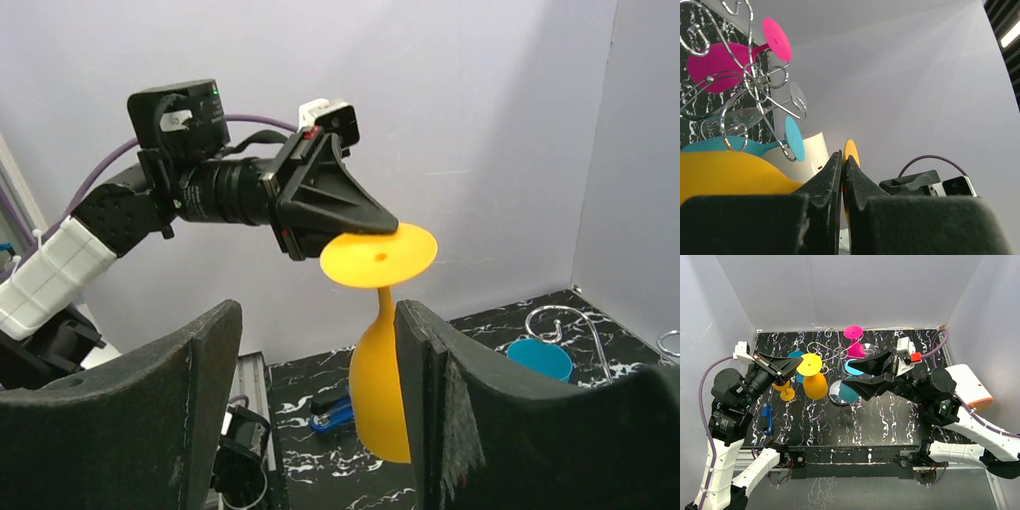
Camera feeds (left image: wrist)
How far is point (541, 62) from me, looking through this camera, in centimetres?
73.3 centimetres, roughly.
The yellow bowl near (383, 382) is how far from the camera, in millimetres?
Maybe 283 millimetres.
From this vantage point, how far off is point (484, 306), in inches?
36.9 inches.
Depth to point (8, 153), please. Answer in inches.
The camera is 24.0 inches from point (8, 153).
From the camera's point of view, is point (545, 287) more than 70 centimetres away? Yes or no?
Yes
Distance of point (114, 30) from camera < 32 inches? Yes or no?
Yes
